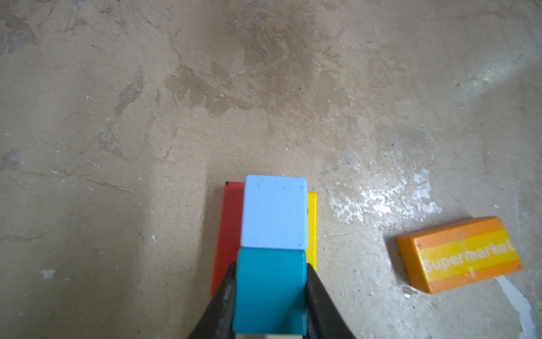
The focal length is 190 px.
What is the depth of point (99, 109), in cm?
14.9
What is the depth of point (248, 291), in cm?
7.7
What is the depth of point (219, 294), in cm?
7.2
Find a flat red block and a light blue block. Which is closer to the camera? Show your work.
Flat red block: pixel (230, 235), depth ≈ 11.0 cm
Light blue block: pixel (275, 211), depth ≈ 8.4 cm
Compare the depths: 8.4 < 11.0
Closer: light blue block
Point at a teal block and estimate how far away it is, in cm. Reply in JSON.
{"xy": [270, 293], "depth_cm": 7.6}
